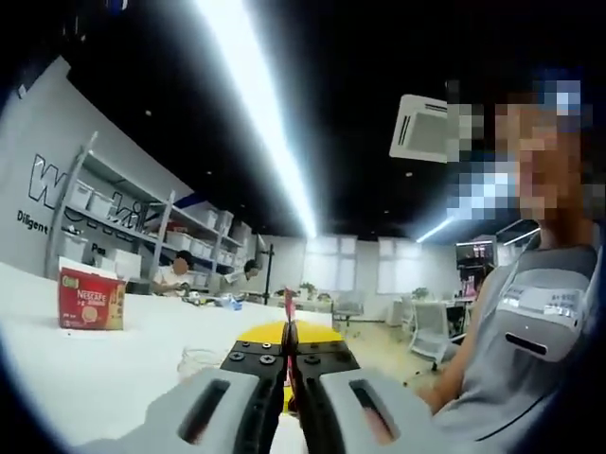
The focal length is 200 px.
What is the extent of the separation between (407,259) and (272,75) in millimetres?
5290

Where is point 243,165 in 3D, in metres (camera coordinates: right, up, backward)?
(-0.804, 0.963, -2.878)

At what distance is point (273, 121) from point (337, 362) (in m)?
2.111

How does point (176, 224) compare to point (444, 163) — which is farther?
point (176, 224)

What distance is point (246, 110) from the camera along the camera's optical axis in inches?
70.36

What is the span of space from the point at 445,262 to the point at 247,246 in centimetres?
567.7

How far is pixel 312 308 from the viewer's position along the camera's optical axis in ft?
11.038

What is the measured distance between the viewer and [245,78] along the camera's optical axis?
1.312 metres

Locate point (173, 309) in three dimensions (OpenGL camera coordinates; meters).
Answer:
(-0.689, -0.454, -0.901)

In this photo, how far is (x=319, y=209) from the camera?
4.066m

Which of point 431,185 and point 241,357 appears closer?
point 241,357

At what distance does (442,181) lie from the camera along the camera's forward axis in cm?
239.8

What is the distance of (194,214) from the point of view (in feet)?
12.050

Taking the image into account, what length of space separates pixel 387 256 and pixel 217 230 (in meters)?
4.363

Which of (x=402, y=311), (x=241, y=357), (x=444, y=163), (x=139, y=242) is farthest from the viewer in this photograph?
(x=402, y=311)

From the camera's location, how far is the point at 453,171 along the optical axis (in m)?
2.100

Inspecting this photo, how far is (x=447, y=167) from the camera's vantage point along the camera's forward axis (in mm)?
2070

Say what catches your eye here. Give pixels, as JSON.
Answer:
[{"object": "coffee pouch", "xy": [289, 305]}, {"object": "glass cup", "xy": [200, 360]}, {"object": "red coffee box", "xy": [91, 300]}]
